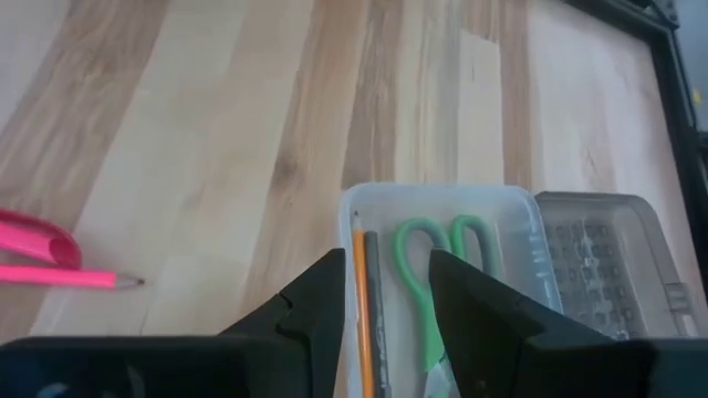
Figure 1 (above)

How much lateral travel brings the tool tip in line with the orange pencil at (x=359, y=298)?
0.8 cm left.

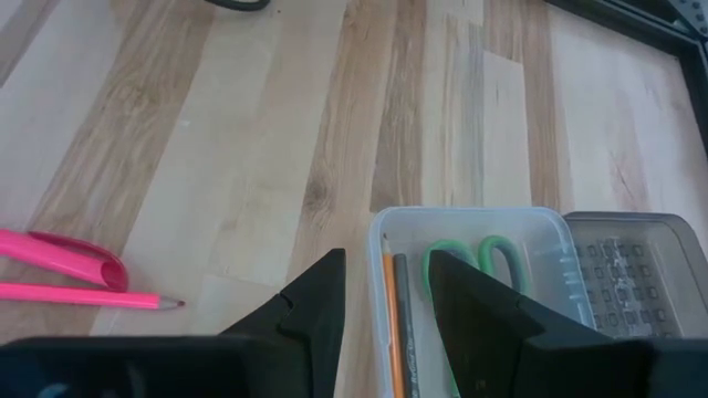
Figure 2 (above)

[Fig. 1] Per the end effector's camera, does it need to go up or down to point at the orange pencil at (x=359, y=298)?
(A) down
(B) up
A

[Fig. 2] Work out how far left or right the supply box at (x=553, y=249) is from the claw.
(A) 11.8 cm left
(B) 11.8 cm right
B

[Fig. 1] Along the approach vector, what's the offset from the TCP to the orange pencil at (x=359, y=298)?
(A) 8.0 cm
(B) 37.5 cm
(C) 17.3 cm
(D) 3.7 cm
A

